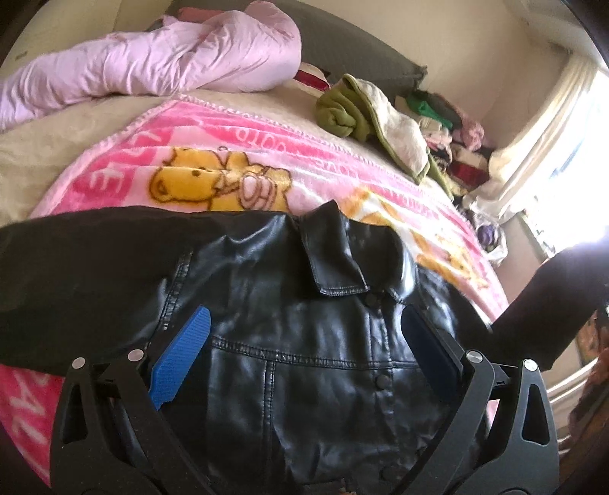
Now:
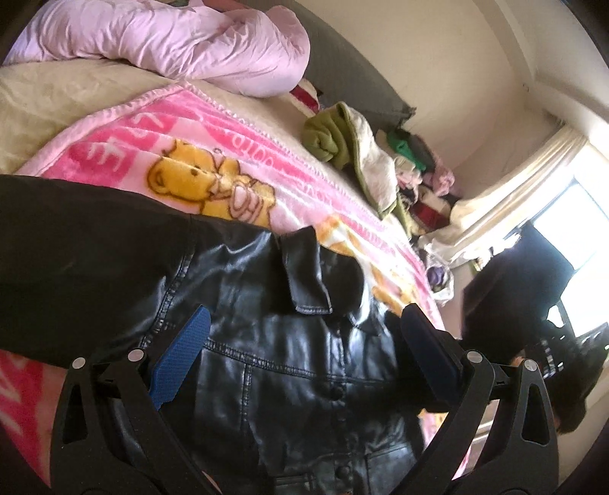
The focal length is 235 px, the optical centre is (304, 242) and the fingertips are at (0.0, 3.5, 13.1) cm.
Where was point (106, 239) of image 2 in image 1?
[108, 255]
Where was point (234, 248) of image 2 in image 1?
[239, 238]
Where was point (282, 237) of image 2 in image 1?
[301, 217]
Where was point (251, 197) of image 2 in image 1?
[262, 184]
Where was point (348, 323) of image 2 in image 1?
[391, 300]
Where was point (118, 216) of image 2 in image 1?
[118, 231]
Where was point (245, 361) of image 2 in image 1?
[266, 357]
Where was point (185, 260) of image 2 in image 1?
[183, 259]
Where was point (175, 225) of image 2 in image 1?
[174, 227]
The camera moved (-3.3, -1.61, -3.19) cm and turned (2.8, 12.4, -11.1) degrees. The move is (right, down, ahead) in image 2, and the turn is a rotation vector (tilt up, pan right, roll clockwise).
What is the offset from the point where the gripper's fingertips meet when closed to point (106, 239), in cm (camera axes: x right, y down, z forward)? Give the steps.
Same point in image 1: (108, 255)
Lens distortion: too large to triangulate
Depth by eye: about 14.0 cm
Right of the camera: about -16.0 cm
Down from the camera: about -0.2 cm
From the fingertips = (right, down, depth) - fingertips = (-16.0, -0.2, 14.0) - (0.0, 3.5, 13.1) = (-16.0, -3.7, 0.9) cm
Is that point where the fingertips would close? no
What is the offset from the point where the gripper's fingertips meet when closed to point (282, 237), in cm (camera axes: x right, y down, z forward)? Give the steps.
Same point in image 1: (301, 217)
Lens distortion: small
With the camera's turn undone = (301, 217) rotated by (-2.8, -12.4, 11.1) degrees = (254, 223)
Shift in x = 254 - 282 = -28 px
Pixels from centre = 254 - 304 = -50 px
Depth = (focal length * move right - pixels from centre * move ahead) / shift = (235 * (-3.3) - (-50) * (-3.19)) / (-28) = (-775.5 - 159.5) / (-28) = -935 / (-28) = 33.4 cm
Right of the camera = (x - centre x) * depth / focal length = (282 - 304) * 33.4 / 235 = -3.1 cm
Down from the camera = (y - centre y) * depth / focal length = (237 - 242) * 33.4 / 235 = -0.7 cm
From the fingertips = (right, down, depth) - fingertips = (-3.1, -0.7, 33.4) - (0.0, 3.5, 13.1) = (-3.1, -4.2, 20.3) cm
Is that point where the fingertips would close? no
